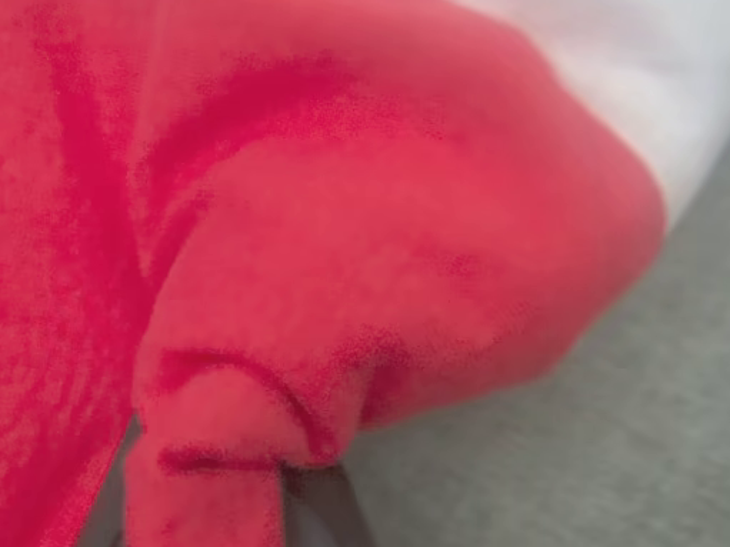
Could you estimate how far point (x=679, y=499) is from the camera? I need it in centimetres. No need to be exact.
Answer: 10 cm
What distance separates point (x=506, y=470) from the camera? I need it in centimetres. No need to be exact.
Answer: 10 cm
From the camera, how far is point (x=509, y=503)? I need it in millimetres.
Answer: 103 mm
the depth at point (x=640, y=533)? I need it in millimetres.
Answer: 100 mm
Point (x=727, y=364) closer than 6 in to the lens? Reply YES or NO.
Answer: YES
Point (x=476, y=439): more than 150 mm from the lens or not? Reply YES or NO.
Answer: NO
